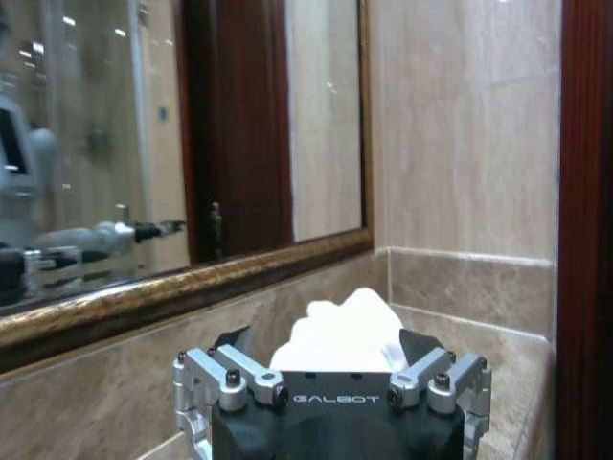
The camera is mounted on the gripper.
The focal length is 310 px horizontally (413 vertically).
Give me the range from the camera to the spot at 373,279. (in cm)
78.9 cm
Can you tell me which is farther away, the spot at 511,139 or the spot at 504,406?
The spot at 511,139
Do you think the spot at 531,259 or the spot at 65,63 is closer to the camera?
The spot at 531,259
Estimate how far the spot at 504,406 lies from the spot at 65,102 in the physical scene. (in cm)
167.5 cm
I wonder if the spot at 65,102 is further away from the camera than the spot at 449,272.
Yes
